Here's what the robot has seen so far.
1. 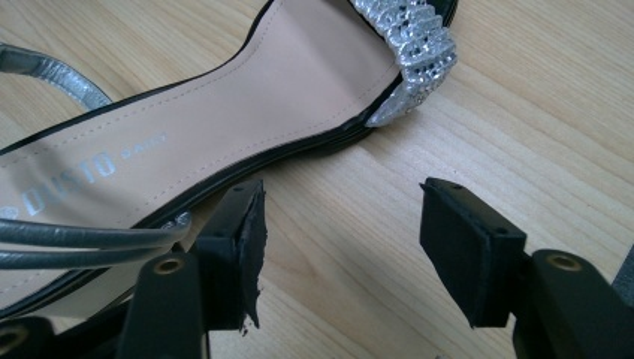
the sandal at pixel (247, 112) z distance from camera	13.1cm
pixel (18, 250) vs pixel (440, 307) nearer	Pixel (18, 250)
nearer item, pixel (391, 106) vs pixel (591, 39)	Pixel (391, 106)
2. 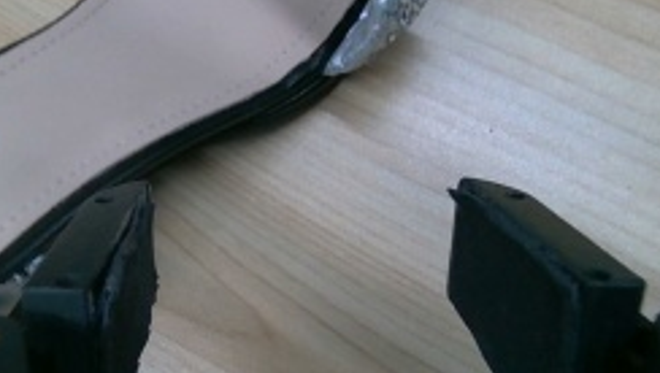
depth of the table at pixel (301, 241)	15.6cm
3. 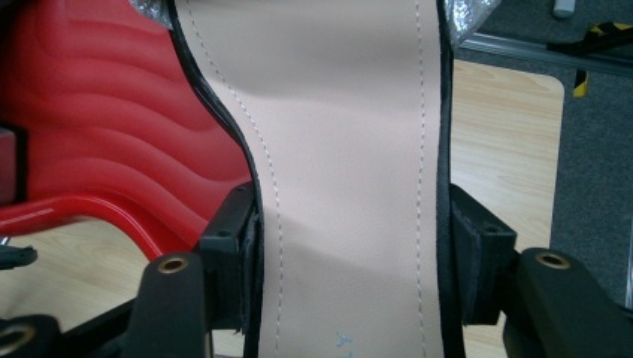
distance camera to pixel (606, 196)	102.9cm
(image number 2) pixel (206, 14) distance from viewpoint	15.4cm
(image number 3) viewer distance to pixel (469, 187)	47.6cm
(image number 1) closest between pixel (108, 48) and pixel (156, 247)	Pixel (156, 247)
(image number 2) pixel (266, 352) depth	14.9cm
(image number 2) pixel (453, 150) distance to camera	16.2cm
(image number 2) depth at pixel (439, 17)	17.2cm
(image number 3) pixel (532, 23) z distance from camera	120.5cm
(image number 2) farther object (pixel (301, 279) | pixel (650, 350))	Pixel (301, 279)
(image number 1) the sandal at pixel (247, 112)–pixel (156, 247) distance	6.2cm
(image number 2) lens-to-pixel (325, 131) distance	16.4cm
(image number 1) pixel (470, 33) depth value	17.0cm
